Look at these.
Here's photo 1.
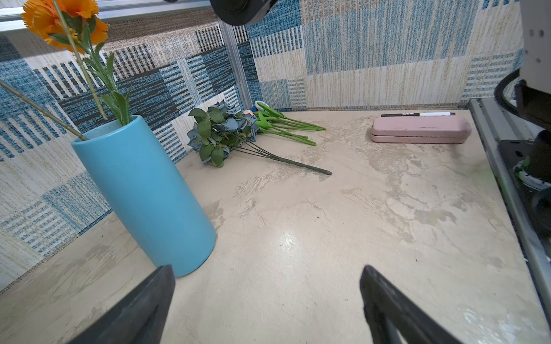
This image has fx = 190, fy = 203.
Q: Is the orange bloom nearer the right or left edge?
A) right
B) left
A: B
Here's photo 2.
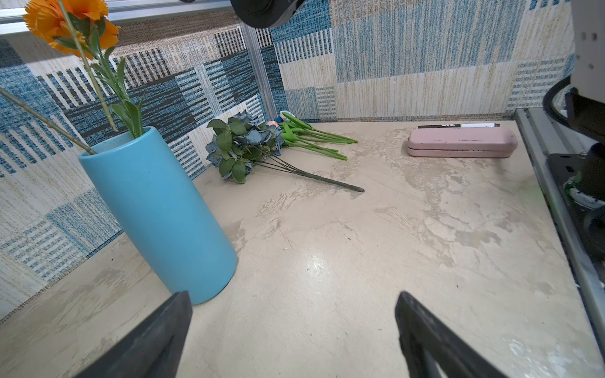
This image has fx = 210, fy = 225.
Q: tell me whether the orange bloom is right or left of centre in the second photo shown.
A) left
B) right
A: A
